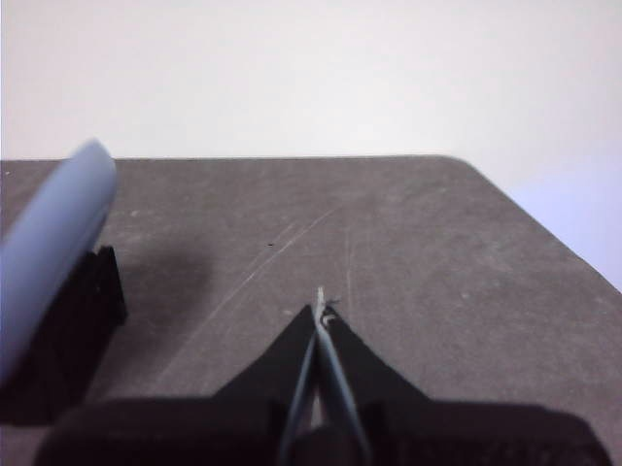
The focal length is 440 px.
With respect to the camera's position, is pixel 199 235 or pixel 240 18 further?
pixel 240 18

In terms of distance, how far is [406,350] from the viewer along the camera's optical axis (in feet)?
1.25

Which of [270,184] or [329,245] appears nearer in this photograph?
[329,245]

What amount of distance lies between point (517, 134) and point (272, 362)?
2.629 ft

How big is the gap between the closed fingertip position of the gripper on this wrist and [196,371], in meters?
0.25

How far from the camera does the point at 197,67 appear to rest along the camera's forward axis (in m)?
0.67

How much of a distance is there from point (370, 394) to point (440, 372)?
30.6cm

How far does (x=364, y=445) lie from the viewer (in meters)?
0.07

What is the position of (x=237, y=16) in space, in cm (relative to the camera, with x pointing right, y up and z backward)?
(-12.0, 31.7, -65.0)

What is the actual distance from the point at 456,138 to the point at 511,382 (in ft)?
1.71

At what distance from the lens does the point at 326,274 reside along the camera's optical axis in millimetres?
479

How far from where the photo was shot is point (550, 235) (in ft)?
1.90

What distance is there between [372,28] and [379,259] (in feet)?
1.28

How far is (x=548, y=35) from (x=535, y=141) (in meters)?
0.17

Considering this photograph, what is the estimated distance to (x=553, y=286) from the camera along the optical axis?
47.7 cm

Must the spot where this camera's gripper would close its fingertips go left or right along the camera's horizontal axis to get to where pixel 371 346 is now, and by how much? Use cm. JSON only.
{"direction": "right", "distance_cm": 4.6}

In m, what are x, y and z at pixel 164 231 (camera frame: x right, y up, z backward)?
(-0.190, 0.000, -0.540)

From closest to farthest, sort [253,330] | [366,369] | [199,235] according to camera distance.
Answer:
[366,369] → [253,330] → [199,235]

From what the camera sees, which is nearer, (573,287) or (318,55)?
(573,287)

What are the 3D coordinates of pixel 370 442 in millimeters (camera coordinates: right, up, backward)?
(8, -32, -68)

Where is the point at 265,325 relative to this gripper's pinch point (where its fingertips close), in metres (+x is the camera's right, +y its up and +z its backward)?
(-0.048, -0.060, -0.267)

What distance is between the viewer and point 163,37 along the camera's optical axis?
64.6 centimetres

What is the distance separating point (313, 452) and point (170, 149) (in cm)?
70.6

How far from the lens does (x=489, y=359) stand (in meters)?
0.38

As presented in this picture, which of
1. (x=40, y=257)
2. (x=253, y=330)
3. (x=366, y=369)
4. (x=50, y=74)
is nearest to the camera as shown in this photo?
(x=366, y=369)

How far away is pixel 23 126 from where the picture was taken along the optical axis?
675 mm

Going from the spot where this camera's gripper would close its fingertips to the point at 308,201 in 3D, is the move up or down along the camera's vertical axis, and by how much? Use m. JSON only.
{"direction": "up", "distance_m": 0.070}
